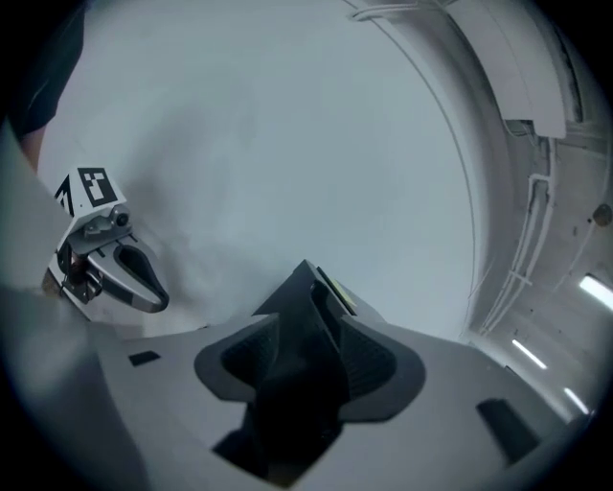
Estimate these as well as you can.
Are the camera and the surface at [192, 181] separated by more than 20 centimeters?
yes
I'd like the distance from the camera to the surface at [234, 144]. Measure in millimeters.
295 millimeters
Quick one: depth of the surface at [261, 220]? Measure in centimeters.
37.6 centimeters
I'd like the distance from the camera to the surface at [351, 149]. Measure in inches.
14.6 inches
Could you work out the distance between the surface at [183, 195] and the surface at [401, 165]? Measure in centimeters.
69.3 centimeters
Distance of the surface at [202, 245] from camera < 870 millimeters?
yes
